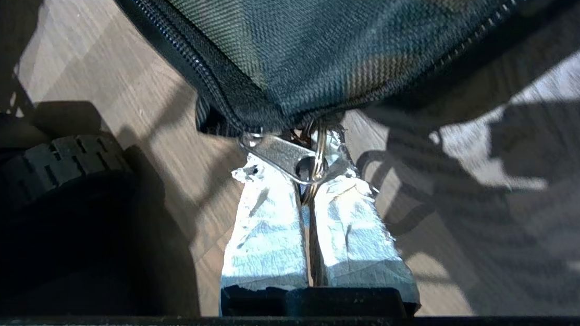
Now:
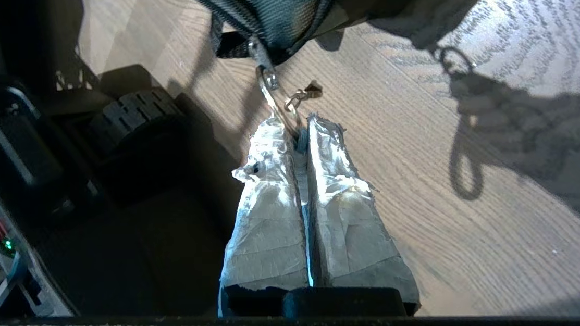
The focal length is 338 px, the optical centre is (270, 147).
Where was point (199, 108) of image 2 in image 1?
[153, 167]
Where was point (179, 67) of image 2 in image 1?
[138, 115]
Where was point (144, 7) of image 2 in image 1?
[111, 40]
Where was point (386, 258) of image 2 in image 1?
on the gripper
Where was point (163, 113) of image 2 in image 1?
[106, 168]
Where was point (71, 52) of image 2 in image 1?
[8, 70]
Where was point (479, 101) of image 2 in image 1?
[506, 230]
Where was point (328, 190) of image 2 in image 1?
on the gripper
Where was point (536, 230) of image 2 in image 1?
out of view
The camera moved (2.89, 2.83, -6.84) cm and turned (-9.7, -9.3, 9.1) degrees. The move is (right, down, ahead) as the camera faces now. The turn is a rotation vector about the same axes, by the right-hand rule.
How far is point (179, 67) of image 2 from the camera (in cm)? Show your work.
Same point in image 1: (138, 115)
Lens distortion: small
With the camera's turn undone = (138, 115) rotated by (9.7, 9.3, -9.1) degrees = (188, 76)
Shift in x = 188 - 179 = 9 px, too small to triangulate
Estimated depth ≈ 48.9 cm
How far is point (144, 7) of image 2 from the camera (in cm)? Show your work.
Same point in image 1: (111, 40)
Lens distortion: small
With the camera's turn undone = (111, 40) rotated by (9.7, 9.3, -9.1) degrees = (147, 6)
Shift in x = 147 - 144 = 3 px, too small to triangulate
Estimated depth ≈ 48.8 cm
